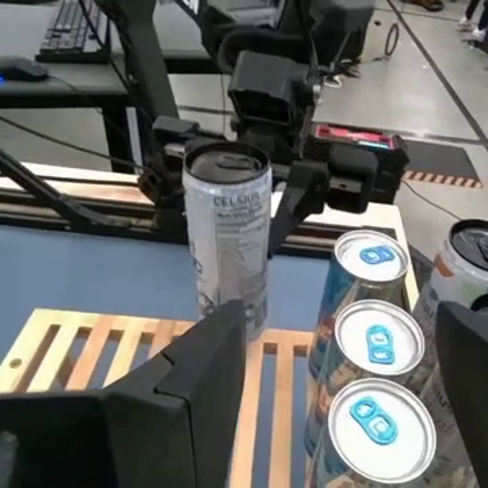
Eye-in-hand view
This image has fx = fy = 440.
<question>If the tall white can near (x=227, y=167) and the matching can near (x=377, y=340) swapped places, which way would the matching can near (x=377, y=340) have to move across the image, right or left?
a) right
b) left</question>
<answer>b</answer>
<question>Suppose the picture is spun 180°: on which side of the tall white can near (x=227, y=167) does the matching can near (x=377, y=340) land, right or left?
a) right
b) left</question>
<answer>b</answer>
